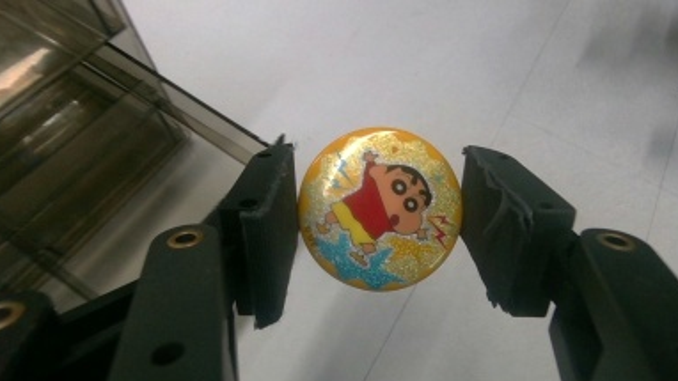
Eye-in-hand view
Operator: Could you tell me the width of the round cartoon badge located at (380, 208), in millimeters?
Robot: 40 mm.
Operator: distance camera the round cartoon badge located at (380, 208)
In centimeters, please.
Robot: 9.2 cm.
